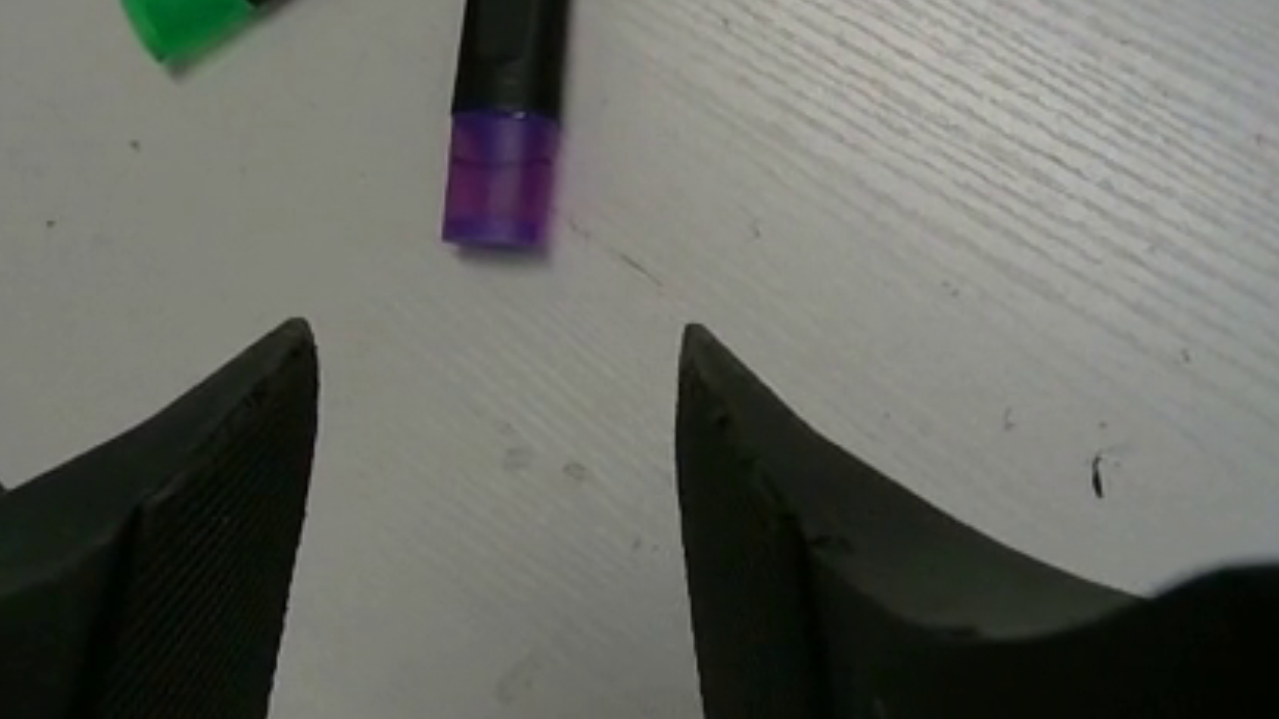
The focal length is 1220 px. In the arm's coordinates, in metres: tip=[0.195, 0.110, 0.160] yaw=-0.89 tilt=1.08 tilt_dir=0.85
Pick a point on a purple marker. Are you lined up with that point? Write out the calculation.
Purple marker: at (499, 147)
Where the gripper would land if lowered straight down: (706, 386)
Gap right in the image ≈ -0.047 m
Gap up in the image ≈ 0.056 m
Image right, in the arm's axes = (cos(yaw), sin(yaw)) = (cos(-0.89), sin(-0.89)) = (0.629, -0.777)
Image up, in the arm's axes = (-sin(yaw), cos(yaw)) = (0.777, 0.629)
Move = gap right * image right + gap up * image up = -0.047 * (0.629, -0.777) + 0.056 * (0.777, 0.629) = (0.014, 0.072) m
Target = tip + move = (0.195, 0.110) + (0.014, 0.072) = (0.209, 0.182) m
Length of the move = sqrt(0.014^2 + 0.072^2) = 0.073 m
Lined up (within 0.02 m)? 0.073 >= 0.02, so no
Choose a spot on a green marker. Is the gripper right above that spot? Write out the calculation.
Green marker: at (182, 7)
Where the gripper would land if lowered straight down: (706, 386)
Gap right in the image ≈ -0.139 m
Gap up in the image ≈ 0.101 m
Image right, in the arm's axes = (cos(yaw), sin(yaw)) = (cos(-0.89), sin(-0.89)) = (0.629, -0.777)
Image up, in the arm's axes = (-sin(yaw), cos(yaw)) = (0.777, 0.629)
Move = gap right * image right + gap up * image up = -0.139 * (0.629, -0.777) + 0.101 * (0.777, 0.629) = (-0.009, 0.172) m
Target = tip + move = (0.195, 0.110) + (-0.009, 0.172) = (0.186, 0.282) m
Length of the move = sqrt((-0.009)^2 + 0.172^2) = 0.172 m
Lined up (within 0.02 m)? 0.172 >= 0.02, so no
